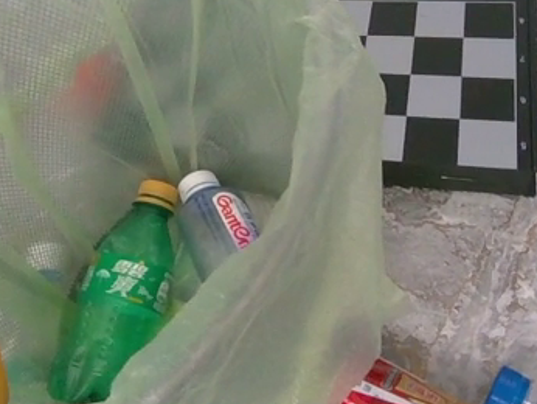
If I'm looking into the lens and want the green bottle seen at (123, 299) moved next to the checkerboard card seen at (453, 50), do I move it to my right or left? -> left
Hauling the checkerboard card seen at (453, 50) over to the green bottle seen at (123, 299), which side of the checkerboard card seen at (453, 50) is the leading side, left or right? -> left
